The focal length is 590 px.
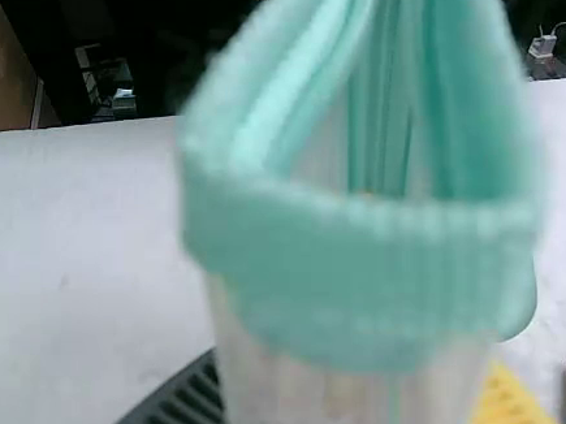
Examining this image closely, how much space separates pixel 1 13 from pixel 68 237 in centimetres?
114.9

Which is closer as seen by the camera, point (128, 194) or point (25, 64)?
point (128, 194)

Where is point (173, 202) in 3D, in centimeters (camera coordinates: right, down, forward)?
(-7.2, -0.6, 39.0)

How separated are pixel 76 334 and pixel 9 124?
1.031 meters

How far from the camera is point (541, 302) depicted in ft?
0.998

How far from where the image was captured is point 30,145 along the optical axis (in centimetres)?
45.1

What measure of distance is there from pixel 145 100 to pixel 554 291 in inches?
20.32

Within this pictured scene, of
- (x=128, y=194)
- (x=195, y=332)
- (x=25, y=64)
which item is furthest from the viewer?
(x=25, y=64)

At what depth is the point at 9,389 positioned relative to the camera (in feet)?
0.945

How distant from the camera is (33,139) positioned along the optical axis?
17.99 inches

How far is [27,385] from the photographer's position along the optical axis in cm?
28.9

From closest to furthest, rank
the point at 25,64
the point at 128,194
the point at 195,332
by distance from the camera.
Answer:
the point at 195,332 < the point at 128,194 < the point at 25,64

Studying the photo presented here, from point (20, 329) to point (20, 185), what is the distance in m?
0.133

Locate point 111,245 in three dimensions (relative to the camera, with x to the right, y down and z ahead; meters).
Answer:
(-0.104, 0.020, 0.362)

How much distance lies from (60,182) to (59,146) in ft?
0.152

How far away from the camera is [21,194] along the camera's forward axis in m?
0.406

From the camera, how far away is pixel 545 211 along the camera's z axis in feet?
1.156

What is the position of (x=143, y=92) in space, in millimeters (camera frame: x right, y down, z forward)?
(-158, -135, 682)

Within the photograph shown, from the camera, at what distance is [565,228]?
0.346 meters

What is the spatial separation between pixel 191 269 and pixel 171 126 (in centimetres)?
16.0

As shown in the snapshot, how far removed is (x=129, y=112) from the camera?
73.7 centimetres

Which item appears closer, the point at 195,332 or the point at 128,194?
the point at 195,332
